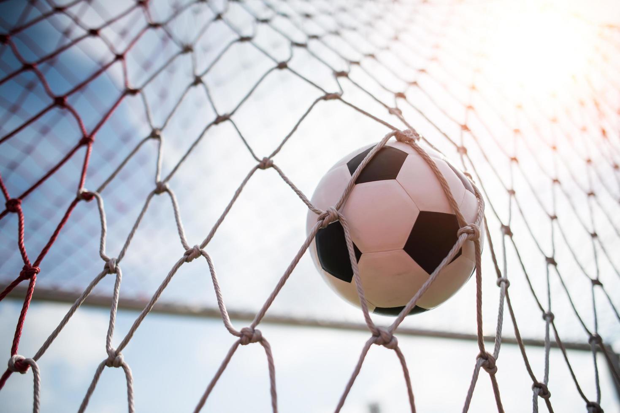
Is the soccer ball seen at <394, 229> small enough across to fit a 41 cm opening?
yep

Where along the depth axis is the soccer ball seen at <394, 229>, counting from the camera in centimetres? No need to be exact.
59 cm

